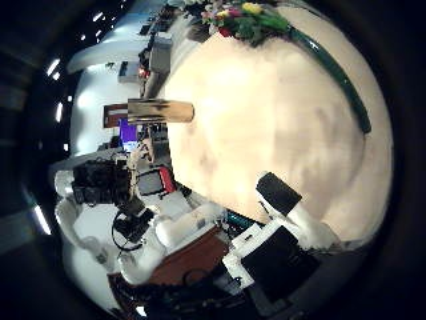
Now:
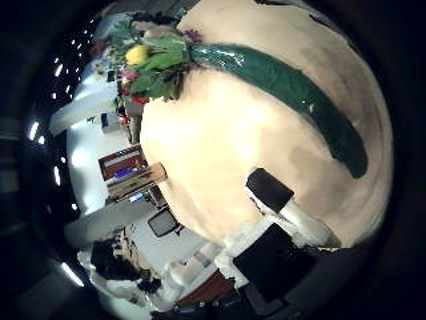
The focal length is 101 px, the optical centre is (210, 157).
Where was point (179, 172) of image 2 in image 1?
[218, 110]
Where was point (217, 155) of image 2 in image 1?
[281, 92]
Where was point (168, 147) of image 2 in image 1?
[217, 83]
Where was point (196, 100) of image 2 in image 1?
[274, 53]
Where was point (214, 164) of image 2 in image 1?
[274, 99]
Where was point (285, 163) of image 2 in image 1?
[329, 109]
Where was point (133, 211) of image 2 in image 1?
hidden
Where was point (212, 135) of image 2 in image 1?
[281, 77]
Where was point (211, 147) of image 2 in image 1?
[276, 85]
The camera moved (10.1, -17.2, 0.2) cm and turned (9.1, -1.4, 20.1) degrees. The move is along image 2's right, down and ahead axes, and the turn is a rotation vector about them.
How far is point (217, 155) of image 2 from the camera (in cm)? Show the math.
Match in image 1: (281, 92)
Lens distortion: too large to triangulate
Depth by eye ≈ 20.2 cm
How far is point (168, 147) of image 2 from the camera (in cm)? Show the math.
Match in image 1: (217, 83)
Lens distortion: too large to triangulate
Depth by eye ≈ 35.1 cm
